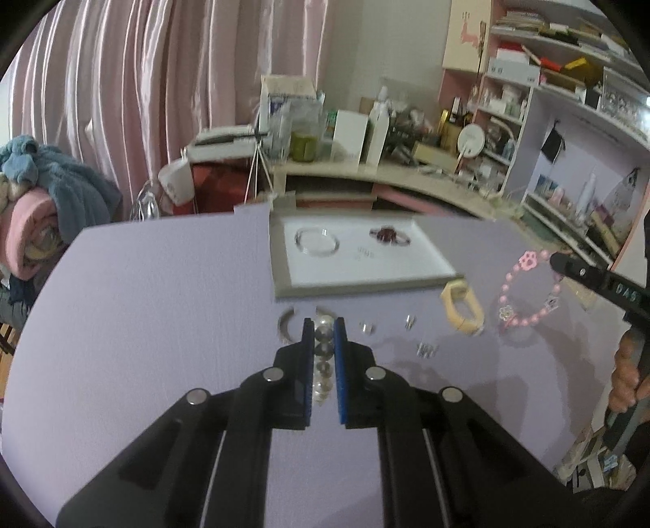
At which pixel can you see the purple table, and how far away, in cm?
(142,305), 26.5 cm

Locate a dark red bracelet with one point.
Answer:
(388,236)

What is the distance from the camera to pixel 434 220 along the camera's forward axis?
0.559 meters

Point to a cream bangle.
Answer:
[461,309]

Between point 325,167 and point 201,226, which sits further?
point 325,167

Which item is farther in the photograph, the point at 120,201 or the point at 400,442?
the point at 120,201

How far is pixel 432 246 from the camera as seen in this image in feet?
1.442

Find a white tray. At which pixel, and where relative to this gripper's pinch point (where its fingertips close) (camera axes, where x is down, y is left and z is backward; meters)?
(427, 260), offset (-0.044, -0.182, -0.287)

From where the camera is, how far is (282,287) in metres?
0.296

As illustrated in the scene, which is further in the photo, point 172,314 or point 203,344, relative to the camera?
point 172,314

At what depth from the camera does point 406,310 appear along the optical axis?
324 mm

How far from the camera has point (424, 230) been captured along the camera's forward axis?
1.670ft

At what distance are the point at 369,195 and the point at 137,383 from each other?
0.873 metres

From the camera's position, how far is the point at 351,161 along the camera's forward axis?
84.6cm

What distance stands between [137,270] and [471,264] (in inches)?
23.43

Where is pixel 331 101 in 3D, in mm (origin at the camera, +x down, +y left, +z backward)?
(-751, -33, -967)

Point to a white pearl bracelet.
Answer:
(324, 349)

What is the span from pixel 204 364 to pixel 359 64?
1241 mm

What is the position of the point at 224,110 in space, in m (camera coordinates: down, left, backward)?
(-0.618, 0.399, -0.794)

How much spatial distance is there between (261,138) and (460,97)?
119.9 cm

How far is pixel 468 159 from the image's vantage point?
0.964 metres

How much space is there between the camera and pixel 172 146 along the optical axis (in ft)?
2.620

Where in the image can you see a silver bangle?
(317, 242)
